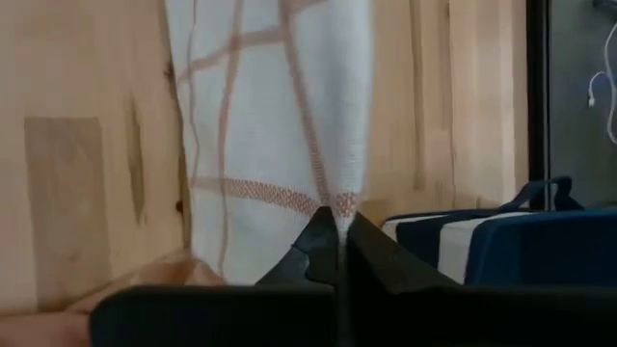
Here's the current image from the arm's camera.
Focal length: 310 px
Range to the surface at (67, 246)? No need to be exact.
220 millimetres.

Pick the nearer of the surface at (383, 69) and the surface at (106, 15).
The surface at (106, 15).

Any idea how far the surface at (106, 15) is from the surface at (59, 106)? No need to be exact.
75 millimetres.

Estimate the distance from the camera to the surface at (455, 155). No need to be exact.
368 millimetres.

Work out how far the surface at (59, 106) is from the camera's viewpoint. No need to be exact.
217 millimetres.

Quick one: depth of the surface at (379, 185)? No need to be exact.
324 millimetres.

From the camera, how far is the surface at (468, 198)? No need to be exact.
376 millimetres.

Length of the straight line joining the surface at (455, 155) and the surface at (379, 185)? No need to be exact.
114 millimetres.

